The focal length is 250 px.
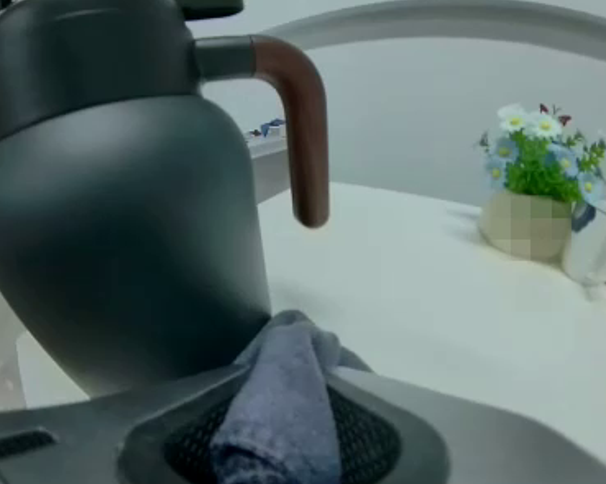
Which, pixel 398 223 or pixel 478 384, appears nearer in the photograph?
pixel 478 384

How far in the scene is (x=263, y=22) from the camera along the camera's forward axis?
1320 mm

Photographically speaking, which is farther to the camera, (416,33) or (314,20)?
(314,20)

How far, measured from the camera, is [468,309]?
209 millimetres

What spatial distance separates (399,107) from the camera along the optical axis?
4.159ft

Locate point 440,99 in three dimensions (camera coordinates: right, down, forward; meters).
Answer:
(0.735, -0.748, 1.125)

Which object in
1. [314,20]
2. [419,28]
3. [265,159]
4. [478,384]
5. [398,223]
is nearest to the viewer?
[478,384]

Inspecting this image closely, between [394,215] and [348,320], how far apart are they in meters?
0.243

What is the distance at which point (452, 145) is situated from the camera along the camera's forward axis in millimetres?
1198

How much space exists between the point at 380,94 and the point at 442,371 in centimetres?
151.5

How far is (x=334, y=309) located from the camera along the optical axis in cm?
22.4

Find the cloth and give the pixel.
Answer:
(280, 435)

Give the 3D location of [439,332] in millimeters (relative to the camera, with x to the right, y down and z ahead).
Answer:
(116, 75, 190)

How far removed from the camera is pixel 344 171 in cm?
166.1

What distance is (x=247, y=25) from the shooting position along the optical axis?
139.1 centimetres

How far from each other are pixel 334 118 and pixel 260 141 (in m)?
0.506

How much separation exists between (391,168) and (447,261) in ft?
4.369

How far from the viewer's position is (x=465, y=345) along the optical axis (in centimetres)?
17.6
